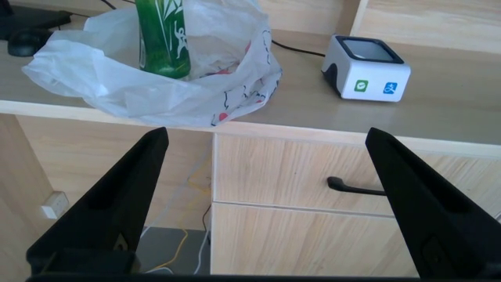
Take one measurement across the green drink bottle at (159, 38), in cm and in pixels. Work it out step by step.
Physical size ≈ 5.8 cm
Edge pixels: (140, 40), (185, 37)
Apparent size = √((185 - 140)² + (40 - 37)²) = 45 px
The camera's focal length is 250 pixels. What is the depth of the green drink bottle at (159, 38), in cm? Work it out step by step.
Distance from the camera = focal length · physical size / apparent size = 250 · 5.8 / 45 = 32.2 cm
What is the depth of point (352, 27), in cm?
60.5
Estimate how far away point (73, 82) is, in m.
0.20
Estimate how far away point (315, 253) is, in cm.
48.4
